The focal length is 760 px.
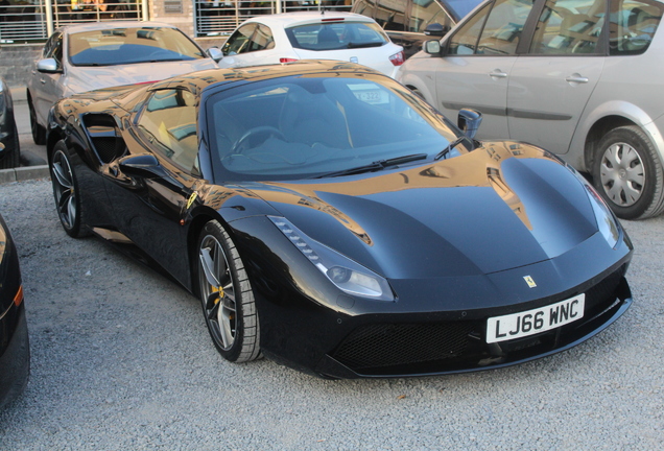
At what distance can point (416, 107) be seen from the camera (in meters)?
4.46

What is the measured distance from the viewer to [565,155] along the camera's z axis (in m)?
5.95

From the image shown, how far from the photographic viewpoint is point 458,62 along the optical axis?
22.6 feet

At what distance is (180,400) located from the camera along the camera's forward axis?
321cm

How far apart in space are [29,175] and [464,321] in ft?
18.6

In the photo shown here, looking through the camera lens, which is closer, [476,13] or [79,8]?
[476,13]

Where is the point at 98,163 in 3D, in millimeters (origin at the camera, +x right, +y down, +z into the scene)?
(-1502, -400, 4863)

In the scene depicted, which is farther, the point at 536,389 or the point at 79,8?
the point at 79,8

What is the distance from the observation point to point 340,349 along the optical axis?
9.68 feet

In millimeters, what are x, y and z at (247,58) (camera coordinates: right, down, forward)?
(-1142, -2263, 10266)

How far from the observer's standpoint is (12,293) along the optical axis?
2898 millimetres

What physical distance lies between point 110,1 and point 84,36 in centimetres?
819

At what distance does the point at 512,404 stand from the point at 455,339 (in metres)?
0.39

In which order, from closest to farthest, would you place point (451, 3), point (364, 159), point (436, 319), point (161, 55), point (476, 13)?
point (436, 319)
point (364, 159)
point (476, 13)
point (161, 55)
point (451, 3)

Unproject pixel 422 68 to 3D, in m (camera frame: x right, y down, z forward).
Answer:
(0.88, -1.53, 7.35)

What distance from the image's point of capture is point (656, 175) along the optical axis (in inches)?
204

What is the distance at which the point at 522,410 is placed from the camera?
9.82 ft

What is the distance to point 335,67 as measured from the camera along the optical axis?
15.0ft

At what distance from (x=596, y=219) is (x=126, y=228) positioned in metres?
2.66

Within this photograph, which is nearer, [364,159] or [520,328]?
[520,328]

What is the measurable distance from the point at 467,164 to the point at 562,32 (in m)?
2.66

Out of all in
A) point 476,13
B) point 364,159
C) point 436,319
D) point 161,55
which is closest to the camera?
point 436,319

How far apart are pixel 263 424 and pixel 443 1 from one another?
9.49m
